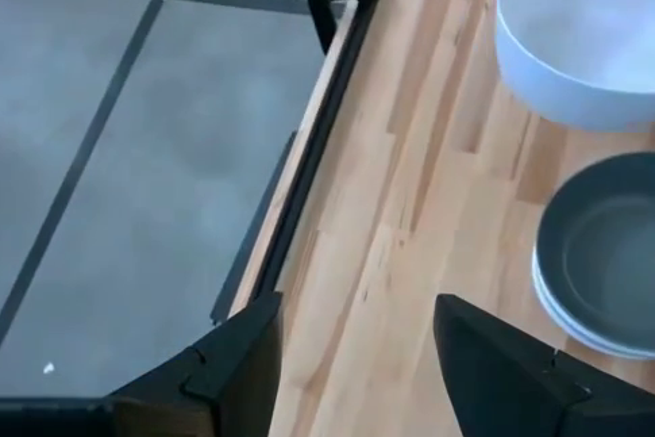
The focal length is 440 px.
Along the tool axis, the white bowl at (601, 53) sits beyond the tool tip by 10.3 inches.
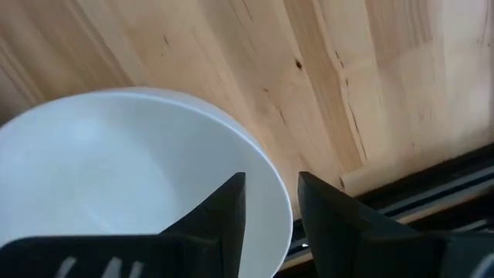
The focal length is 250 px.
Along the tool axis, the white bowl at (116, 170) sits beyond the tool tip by 2.2 inches.
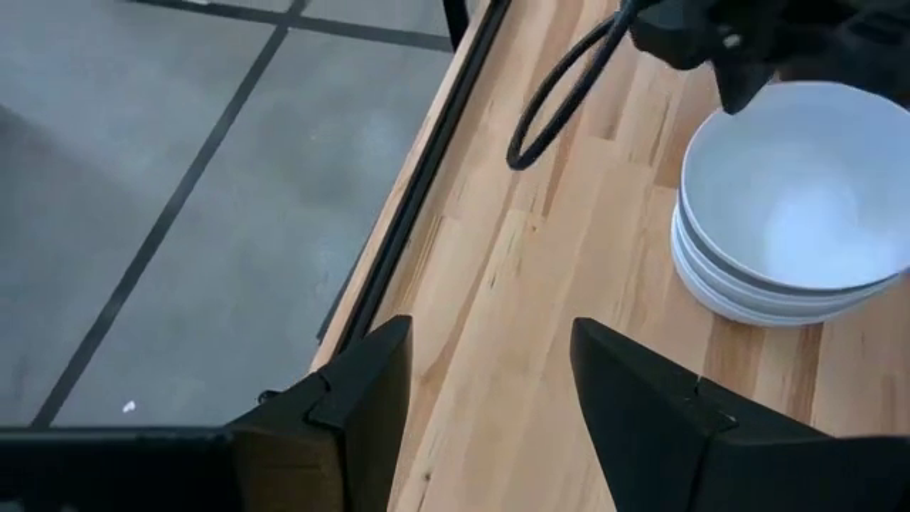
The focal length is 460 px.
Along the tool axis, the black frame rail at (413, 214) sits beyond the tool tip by 16.5 inches.
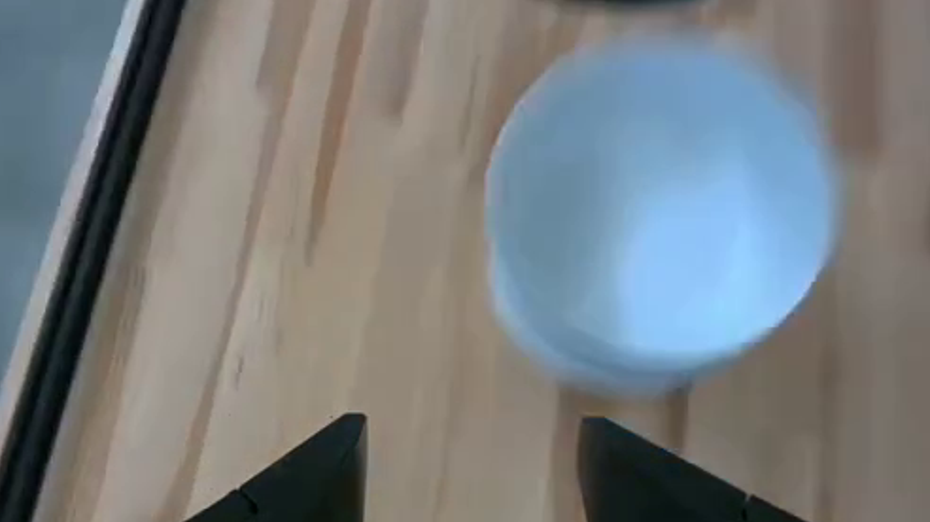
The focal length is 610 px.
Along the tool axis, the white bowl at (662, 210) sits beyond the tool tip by 9.4 inches.
